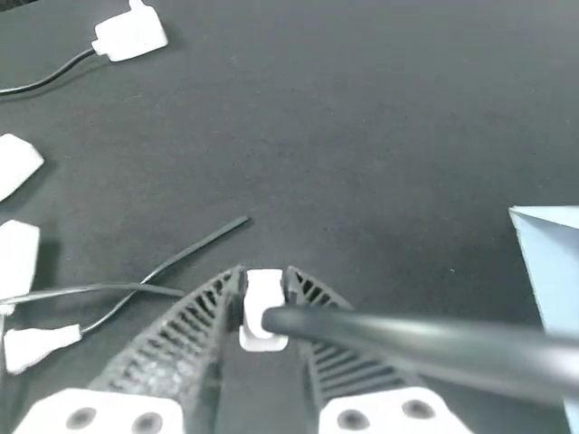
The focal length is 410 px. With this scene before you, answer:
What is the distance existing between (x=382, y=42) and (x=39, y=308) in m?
0.315

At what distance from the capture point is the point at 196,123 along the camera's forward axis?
0.313m

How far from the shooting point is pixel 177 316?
0.333ft

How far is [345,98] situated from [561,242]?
174 mm

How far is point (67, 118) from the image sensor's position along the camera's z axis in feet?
1.067

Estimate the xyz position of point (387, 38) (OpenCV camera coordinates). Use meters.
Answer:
(0.084, -0.141, 0.335)

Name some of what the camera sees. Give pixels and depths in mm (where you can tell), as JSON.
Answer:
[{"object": "pale blue sheet", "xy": [552, 262], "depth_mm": 250}, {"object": "thick dark cable", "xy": [407, 344]}]

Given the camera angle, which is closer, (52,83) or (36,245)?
(36,245)

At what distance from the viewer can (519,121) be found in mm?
294

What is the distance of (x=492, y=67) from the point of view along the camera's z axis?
0.316 m

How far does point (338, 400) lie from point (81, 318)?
0.732ft

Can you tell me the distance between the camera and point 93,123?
0.321 metres

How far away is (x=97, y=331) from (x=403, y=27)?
0.320 metres

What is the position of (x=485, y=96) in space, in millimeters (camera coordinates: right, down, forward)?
(148, -85, 305)

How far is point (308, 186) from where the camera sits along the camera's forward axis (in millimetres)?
282

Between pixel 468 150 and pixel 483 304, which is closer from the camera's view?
pixel 483 304

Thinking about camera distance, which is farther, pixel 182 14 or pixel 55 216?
pixel 182 14

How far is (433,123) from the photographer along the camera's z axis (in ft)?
0.976
